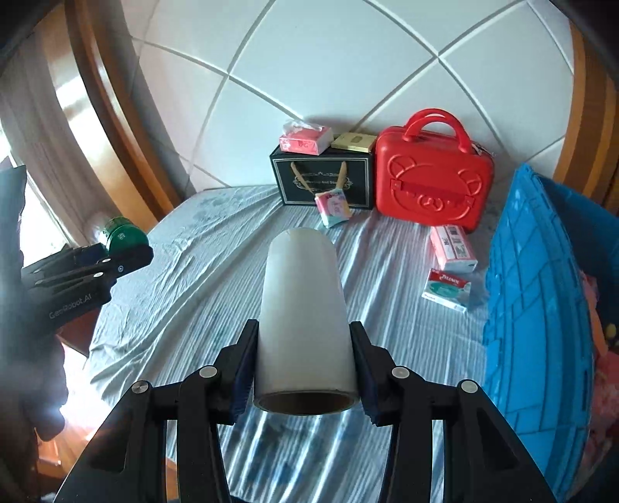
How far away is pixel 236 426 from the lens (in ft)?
1.191

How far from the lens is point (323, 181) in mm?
632

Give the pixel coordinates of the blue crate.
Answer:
(541, 290)

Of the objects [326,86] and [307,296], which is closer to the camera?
[307,296]

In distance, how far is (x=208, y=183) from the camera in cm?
93.0

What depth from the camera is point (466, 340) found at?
1.256 feet

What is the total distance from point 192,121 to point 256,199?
40.2 centimetres

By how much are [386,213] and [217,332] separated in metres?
0.518

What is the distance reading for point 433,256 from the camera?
523 millimetres

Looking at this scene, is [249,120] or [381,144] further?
[249,120]

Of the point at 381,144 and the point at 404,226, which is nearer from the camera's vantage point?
the point at 381,144

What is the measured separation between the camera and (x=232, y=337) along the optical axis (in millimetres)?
490

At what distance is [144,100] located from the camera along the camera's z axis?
61.4 centimetres

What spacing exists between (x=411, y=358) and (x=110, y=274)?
46.2 centimetres

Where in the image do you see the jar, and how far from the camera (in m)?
(122,236), 0.155 m

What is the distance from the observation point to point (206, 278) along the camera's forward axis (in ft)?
1.950

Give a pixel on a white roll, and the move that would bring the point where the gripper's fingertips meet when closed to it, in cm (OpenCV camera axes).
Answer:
(304, 310), offset (-0.1, -1.7, -2.8)

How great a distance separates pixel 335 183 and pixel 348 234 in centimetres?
14.8

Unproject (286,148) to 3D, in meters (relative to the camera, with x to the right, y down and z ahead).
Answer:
(-0.049, -0.309, 0.581)

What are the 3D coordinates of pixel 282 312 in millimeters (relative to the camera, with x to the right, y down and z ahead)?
(-10, 21, 103)
